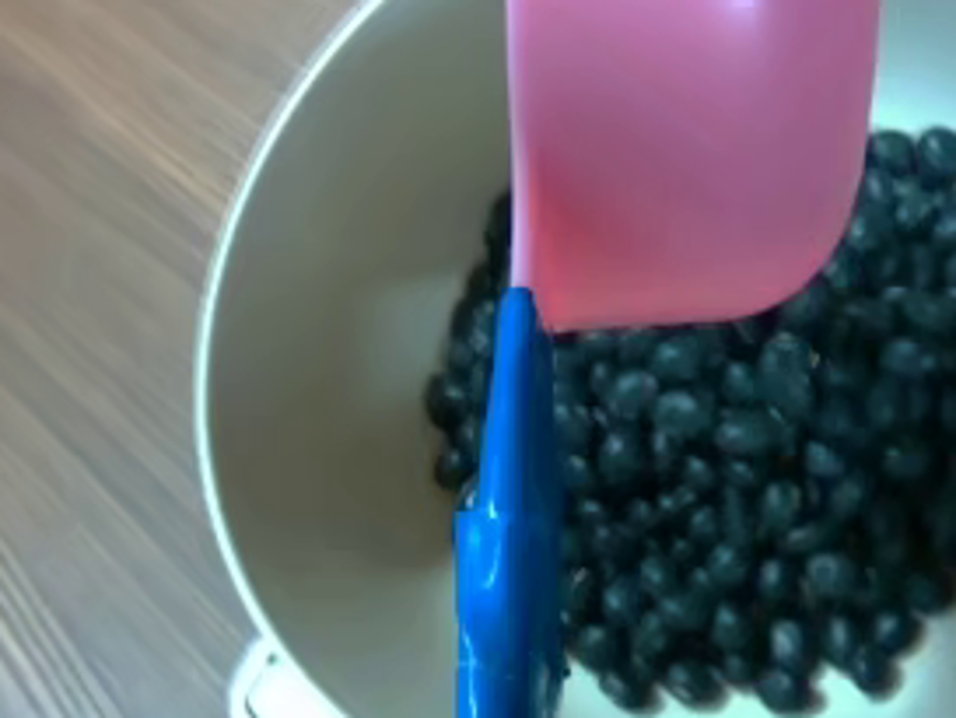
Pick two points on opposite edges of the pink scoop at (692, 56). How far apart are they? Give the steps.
Actual size ≈ 3.6 cm
Endpoints: (509, 56), (873, 56)
Apparent size = 873 − 509 = 364 px
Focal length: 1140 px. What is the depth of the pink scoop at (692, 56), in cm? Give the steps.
Distance = focal length × actual size / apparent size = 1140 × 3.6 / 364 = 11.3 cm
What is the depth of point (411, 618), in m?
0.212
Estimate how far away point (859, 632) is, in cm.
20.0
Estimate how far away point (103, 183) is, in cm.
39.2
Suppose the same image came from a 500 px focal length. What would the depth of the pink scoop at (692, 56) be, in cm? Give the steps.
Distance = focal length × actual size / apparent size = 500 × 3.6 / 364 = 4.9 cm
